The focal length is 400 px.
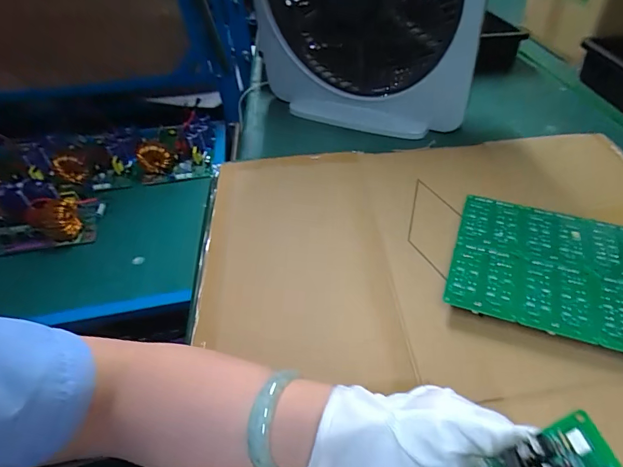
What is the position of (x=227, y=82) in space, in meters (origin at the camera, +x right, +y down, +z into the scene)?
(-0.177, -0.330, 0.899)

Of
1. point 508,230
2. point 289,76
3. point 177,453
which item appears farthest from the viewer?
point 289,76

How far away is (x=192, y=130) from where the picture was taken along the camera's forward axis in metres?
0.86

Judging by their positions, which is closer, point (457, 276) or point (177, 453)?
point (177, 453)

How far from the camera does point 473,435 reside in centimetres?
21.4

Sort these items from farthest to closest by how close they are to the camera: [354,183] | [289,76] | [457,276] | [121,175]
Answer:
[121,175] → [289,76] → [354,183] → [457,276]

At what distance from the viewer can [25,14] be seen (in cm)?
96.1

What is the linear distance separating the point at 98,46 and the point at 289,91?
48.4cm

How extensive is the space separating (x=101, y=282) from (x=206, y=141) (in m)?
0.34

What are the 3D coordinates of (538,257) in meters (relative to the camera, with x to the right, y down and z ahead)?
(0.245, 0.026, 0.400)

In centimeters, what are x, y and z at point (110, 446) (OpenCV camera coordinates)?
(-14.3, 15.4, 30.7)

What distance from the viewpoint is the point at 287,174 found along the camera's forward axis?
601mm

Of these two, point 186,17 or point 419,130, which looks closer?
point 419,130

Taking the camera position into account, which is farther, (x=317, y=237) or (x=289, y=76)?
(x=289, y=76)

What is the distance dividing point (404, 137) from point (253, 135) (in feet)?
0.85

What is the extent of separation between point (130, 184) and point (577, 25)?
1.12m

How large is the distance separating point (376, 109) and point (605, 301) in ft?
1.50

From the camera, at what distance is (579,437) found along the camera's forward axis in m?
0.18

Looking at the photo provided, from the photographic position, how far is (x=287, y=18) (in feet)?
2.31

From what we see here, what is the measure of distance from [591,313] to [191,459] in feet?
1.19

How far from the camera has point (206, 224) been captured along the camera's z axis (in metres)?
0.51

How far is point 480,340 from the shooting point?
1.195 ft

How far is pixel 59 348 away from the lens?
0.963 feet
